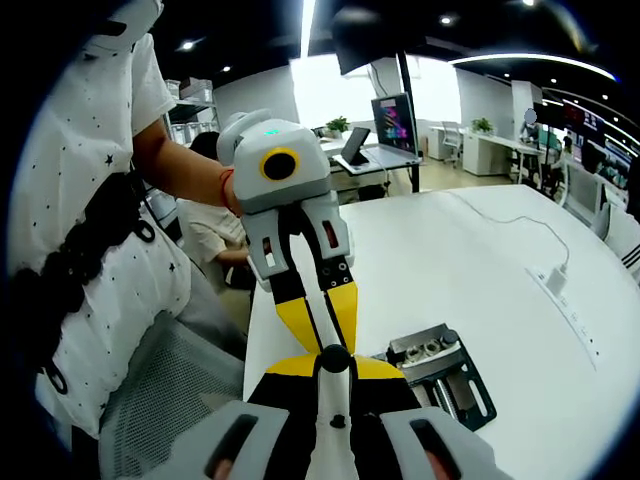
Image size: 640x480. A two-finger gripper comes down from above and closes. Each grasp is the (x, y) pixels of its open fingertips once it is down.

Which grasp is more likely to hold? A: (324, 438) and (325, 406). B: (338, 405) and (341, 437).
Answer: B

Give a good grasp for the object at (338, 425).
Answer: [[337, 441], [338, 401]]

